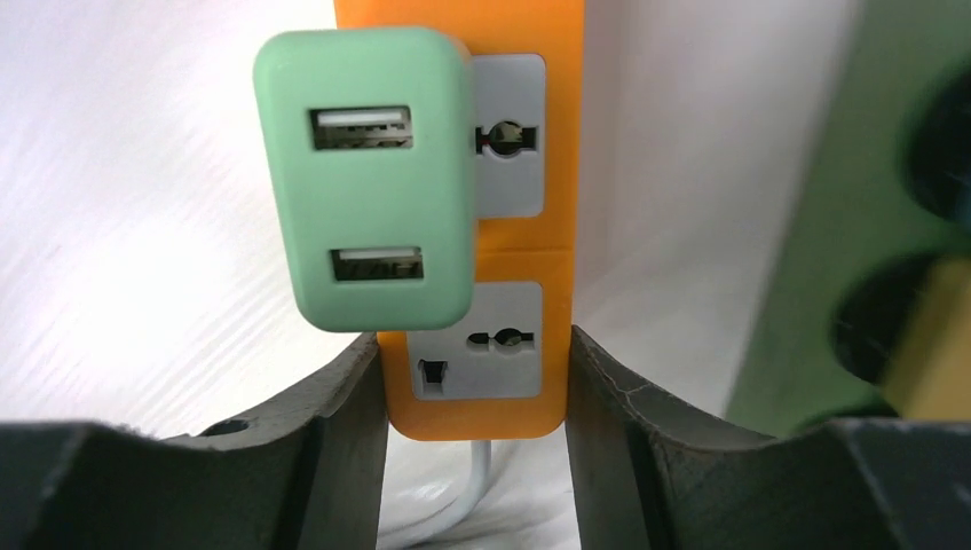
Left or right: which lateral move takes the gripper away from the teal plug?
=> right
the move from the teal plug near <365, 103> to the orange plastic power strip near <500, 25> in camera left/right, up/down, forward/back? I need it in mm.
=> 21 to the right, 24 up, 24 forward
